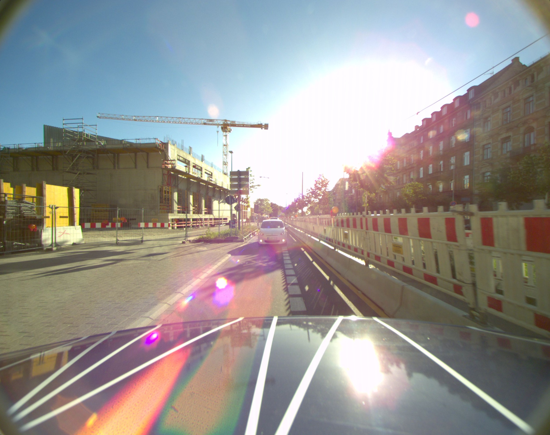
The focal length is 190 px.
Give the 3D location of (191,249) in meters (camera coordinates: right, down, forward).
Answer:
(-4.40, 1.55, 10.04)

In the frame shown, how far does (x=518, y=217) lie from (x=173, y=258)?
37.4 metres

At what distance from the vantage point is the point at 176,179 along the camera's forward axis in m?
26.3

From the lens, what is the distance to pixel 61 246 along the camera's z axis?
9422 millimetres

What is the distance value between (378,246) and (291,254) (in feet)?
18.6

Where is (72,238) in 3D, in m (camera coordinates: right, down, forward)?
(-10.64, 0.98, 10.08)

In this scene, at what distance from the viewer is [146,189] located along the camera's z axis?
2523cm

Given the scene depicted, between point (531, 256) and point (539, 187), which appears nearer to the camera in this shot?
point (531, 256)

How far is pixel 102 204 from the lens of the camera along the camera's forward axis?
26.0 m

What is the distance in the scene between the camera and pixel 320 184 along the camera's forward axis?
20814 mm

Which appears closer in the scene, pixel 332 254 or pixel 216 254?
pixel 332 254

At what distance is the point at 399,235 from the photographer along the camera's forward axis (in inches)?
115

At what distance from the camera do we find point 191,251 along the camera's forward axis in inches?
373

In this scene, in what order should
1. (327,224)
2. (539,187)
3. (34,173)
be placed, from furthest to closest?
(34,173) → (539,187) → (327,224)

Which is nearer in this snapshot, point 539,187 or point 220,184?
point 539,187

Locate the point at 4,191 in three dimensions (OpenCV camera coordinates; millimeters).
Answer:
(-13222, -1357, 9414)

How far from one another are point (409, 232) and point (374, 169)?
9.43 m

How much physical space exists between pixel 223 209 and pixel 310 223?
36.3 metres

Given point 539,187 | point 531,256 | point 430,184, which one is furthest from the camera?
point 430,184

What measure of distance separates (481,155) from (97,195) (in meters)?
53.9

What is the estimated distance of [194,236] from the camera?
16756 mm

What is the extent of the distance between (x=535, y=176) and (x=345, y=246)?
14304mm

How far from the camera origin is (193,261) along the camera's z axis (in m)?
7.56
